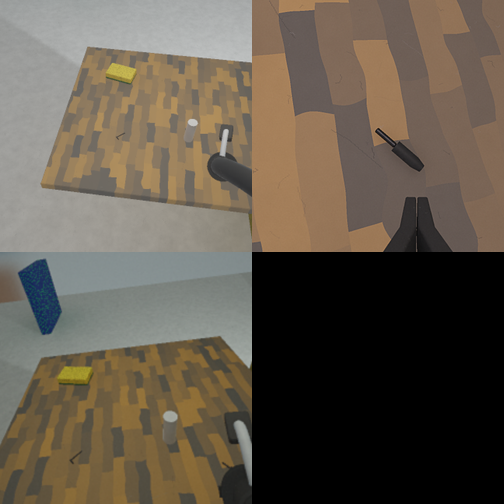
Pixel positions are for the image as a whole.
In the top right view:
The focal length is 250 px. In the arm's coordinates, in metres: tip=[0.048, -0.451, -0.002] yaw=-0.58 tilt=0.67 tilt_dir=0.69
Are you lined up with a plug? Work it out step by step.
Plug: at (402, 151)
Where the gripper would land if lowered vertically: (397, 212)
Error right in the picture: about 0.001 m
Error up in the picture: about 0.041 m
Picture right, in the arm's axes = (cos(yaw), sin(yaw)) = (cos(-0.58), sin(-0.58)) = (0.836, -0.548)
Picture up, in the arm's axes = (-sin(yaw), cos(yaw)) = (0.548, 0.836)
Move = error right * picture right + error up * picture up = 0.001 * (0.836, -0.548) + 0.041 * (0.548, 0.836) = (0.023, 0.034) m
Goal = tip + move = (0.048, -0.451) + (0.023, 0.034) = (0.071, -0.417) m
Length of the move = sqrt(0.023^2 + 0.034^2) = 0.041 m
Lined up (within 0.02 m)? 0.041 >= 0.02, so no
